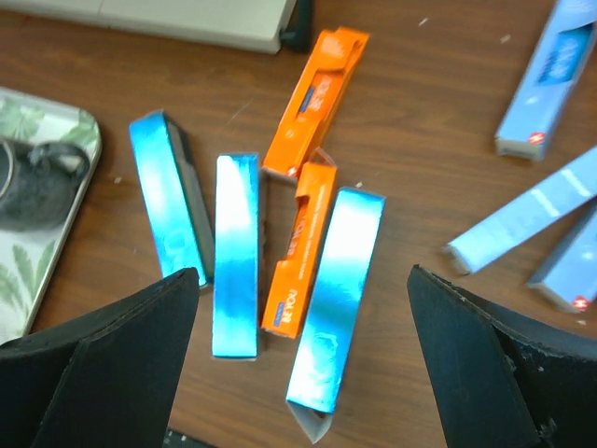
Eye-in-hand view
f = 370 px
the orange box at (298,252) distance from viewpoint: 0.33 m
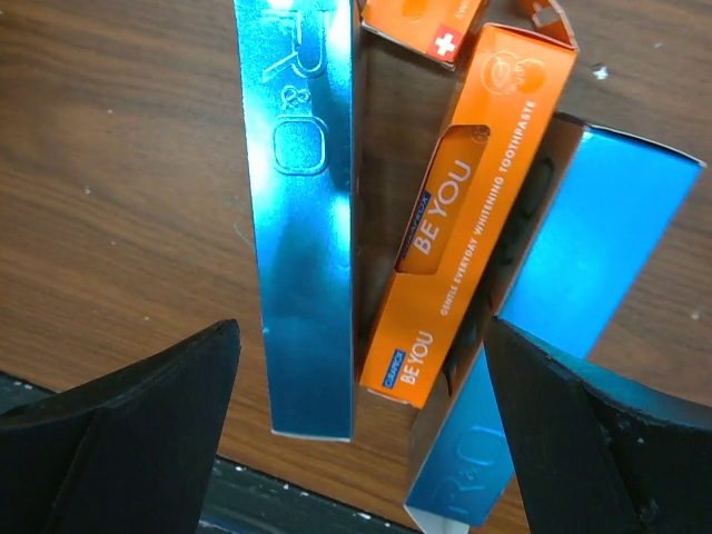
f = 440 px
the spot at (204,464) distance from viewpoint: 0.12 m
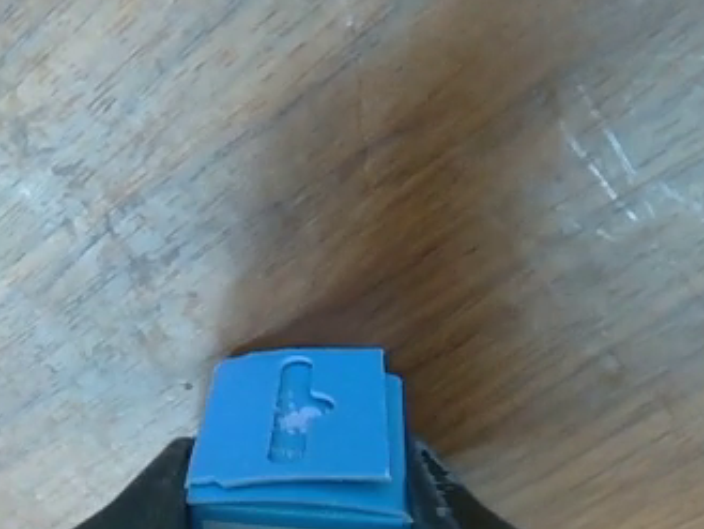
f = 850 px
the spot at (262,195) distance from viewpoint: 0.14 m
